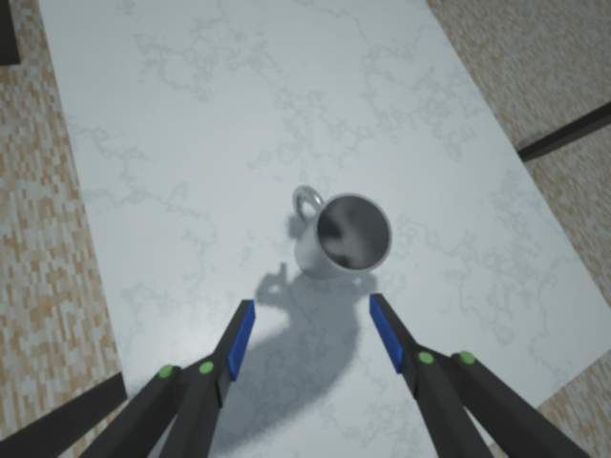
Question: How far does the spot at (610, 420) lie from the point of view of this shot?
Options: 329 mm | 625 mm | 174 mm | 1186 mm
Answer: 1186 mm

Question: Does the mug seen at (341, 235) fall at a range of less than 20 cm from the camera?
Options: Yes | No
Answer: No

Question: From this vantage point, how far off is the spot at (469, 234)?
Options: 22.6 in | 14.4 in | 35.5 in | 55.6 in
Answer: 14.4 in

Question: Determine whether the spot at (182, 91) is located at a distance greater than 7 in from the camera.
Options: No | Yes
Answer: Yes

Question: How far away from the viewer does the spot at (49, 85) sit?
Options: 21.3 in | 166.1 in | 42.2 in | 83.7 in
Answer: 42.2 in

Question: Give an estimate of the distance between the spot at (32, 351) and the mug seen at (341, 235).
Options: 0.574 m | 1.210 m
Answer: 1.210 m

